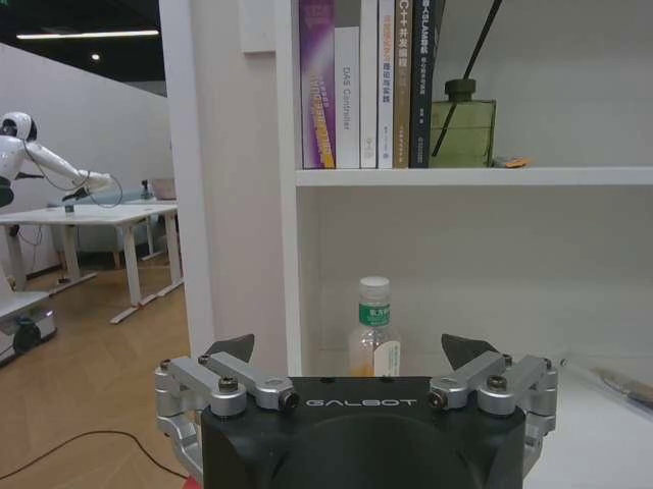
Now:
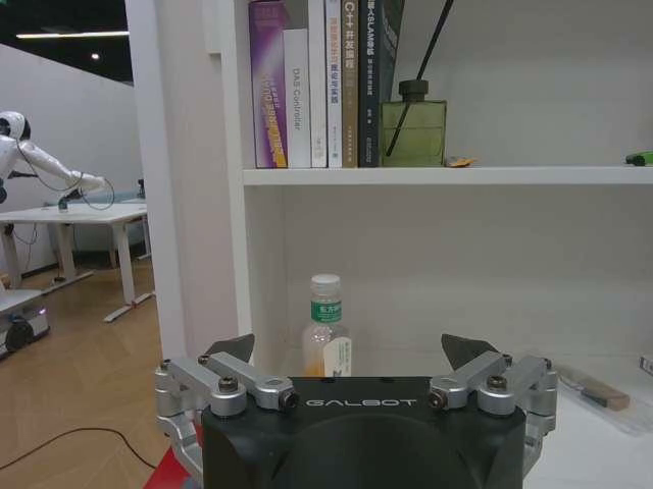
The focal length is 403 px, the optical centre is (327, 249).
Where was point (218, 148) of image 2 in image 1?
[252, 148]
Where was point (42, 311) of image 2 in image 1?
[49, 313]
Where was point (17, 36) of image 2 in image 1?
[18, 36]
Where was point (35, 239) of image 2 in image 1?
[39, 241]
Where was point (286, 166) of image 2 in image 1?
[334, 167]
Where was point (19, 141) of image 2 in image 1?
[26, 141]
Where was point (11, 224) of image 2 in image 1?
[17, 225]
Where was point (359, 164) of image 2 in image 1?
[410, 165]
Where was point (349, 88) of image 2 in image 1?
[401, 87]
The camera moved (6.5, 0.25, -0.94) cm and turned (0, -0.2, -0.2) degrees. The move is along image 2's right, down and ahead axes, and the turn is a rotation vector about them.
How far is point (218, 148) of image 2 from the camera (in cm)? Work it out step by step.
Same point in image 1: (252, 148)
Lens distortion: small
Corrected for the turn = (252, 148) rotated by (0, 0.2, 0.2) degrees = (254, 148)
Disparity in x = 254 − 218 = 36 px
Pixels from centre = 254 − 327 = -73 px
Depth = (focal length × move right − pixels from centre × move ahead) / disparity = (403 × 6.5 − (-73) × (-0.94)) / 36 = (2619.5 − 68.62) / 36 = 2550.88 / 36 = 70.9 cm
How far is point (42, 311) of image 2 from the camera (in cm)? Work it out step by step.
Same point in image 1: (49, 313)
Lens distortion: small
Corrected for the turn = (49, 313) rotated by (0, 0.2, 0.2) degrees = (51, 312)
Disparity in x = 51 − 42 = 9 px, too small to triangulate
Depth ≈ 256.4 cm
